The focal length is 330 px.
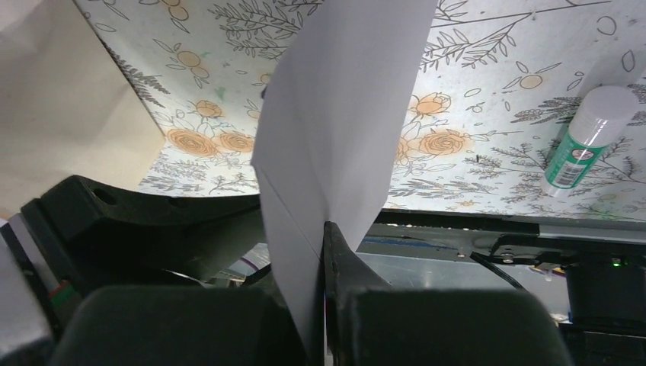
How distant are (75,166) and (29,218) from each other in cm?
9.4

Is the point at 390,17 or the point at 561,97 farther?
the point at 561,97

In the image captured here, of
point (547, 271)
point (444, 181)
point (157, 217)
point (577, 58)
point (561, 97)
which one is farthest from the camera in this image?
point (547, 271)

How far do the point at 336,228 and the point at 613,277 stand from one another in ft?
1.055

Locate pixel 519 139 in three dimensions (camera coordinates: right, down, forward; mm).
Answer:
(115, -28, 194)

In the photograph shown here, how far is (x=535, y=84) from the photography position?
155 millimetres

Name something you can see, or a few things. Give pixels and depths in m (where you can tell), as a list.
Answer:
- flat grey-lilac paper envelope [335,115]
- green label [574,162]: 0.174 m

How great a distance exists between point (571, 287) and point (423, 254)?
0.522 ft

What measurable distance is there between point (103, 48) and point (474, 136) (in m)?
0.215

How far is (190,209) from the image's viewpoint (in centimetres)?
13.5

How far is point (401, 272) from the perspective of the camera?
1.822 ft

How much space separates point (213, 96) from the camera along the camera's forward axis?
202 mm

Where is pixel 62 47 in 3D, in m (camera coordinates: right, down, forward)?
(-0.122, -0.064, 0.151)

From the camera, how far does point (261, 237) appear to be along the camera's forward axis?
0.181 meters

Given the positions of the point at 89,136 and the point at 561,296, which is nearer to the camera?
the point at 89,136

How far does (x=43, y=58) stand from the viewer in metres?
0.144

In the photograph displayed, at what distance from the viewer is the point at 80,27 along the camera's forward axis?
158 mm

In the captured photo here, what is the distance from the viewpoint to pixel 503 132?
0.626ft
